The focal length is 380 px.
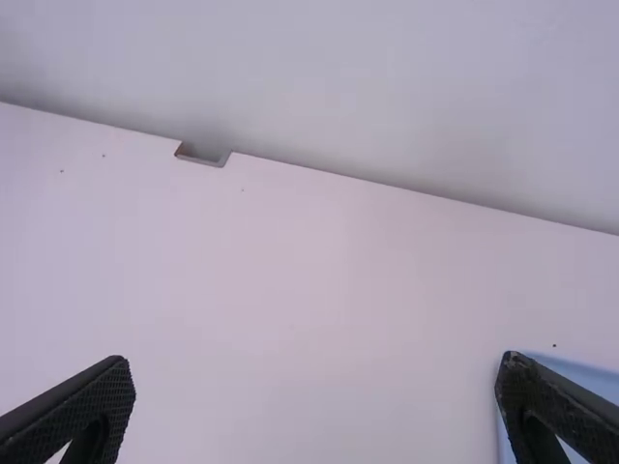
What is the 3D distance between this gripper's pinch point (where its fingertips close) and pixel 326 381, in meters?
0.24

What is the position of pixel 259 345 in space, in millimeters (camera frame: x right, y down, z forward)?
(-45, 96, 335)

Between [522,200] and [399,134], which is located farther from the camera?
[522,200]

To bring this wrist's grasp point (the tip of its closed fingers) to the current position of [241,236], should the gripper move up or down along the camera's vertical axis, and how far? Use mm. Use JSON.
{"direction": "up", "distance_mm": 35}

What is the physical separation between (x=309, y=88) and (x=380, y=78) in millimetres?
77

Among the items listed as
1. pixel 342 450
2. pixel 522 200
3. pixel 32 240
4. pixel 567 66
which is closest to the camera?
pixel 342 450

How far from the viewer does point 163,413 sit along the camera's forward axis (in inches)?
11.71

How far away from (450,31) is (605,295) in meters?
0.31

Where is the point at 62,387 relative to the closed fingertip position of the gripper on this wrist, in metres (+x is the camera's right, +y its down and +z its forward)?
(-0.050, -0.005, -0.021)

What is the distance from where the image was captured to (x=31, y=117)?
1.589 feet

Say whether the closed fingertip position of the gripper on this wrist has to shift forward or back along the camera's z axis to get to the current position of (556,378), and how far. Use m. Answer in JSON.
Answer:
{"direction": "back", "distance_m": 0.020}

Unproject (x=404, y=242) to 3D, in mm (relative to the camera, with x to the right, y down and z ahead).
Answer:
(103, 6, 414)

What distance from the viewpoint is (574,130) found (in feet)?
1.23

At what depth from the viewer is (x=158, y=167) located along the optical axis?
45.1 cm

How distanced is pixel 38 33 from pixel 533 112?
549 mm

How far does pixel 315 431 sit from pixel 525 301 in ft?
0.81

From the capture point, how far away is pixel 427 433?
0.30m

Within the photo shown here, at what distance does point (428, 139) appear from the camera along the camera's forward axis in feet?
1.39

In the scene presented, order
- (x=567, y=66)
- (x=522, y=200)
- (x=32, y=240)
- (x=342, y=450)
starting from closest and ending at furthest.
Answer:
1. (x=342, y=450)
2. (x=567, y=66)
3. (x=32, y=240)
4. (x=522, y=200)

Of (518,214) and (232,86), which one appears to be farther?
(518,214)

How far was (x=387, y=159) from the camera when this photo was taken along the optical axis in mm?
460

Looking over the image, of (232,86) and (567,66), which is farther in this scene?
(232,86)

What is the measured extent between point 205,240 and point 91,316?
0.410 feet

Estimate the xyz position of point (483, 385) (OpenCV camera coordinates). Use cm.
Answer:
(15.1, 13.0, 33.0)

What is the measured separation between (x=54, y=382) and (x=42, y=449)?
29.9 cm

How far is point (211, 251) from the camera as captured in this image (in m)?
0.39

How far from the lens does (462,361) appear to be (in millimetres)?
341
